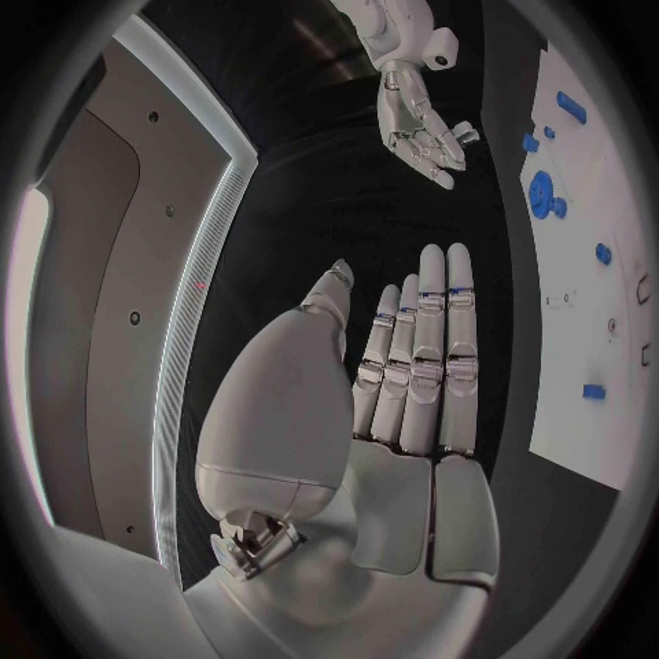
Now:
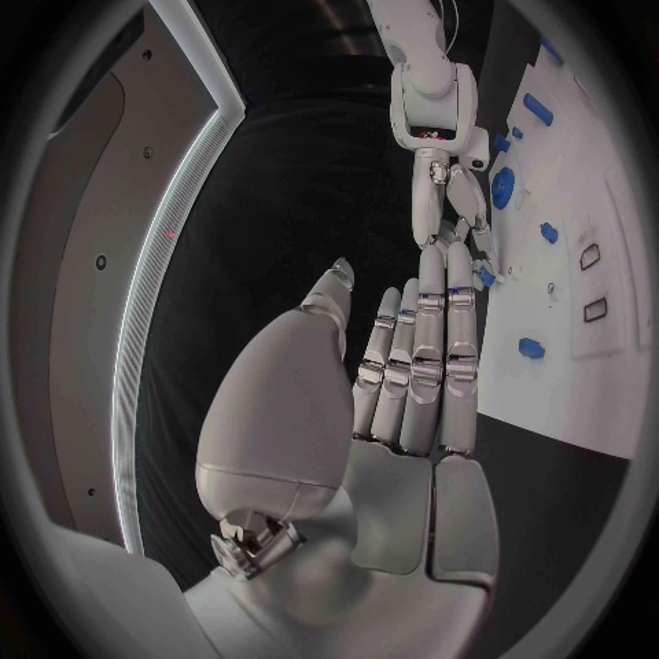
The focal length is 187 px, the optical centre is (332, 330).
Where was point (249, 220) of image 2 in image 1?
[274, 264]
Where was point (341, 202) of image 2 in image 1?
[363, 232]
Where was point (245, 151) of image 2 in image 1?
[262, 196]
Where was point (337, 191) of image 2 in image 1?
[357, 221]
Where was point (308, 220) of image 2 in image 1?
[332, 256]
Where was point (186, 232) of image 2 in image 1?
[214, 283]
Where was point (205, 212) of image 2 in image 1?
[231, 261]
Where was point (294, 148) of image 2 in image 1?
[309, 185]
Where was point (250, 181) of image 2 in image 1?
[271, 226]
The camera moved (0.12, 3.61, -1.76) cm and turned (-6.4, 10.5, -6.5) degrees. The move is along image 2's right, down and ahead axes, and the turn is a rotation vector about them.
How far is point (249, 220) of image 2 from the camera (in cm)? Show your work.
Match in image 1: (274, 264)
Lens distortion: too large to triangulate
Depth by eye ≈ 82.6 cm
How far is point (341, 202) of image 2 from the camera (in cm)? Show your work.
Match in image 1: (363, 232)
Lens distortion: too large to triangulate
Depth by eye ≈ 73.4 cm
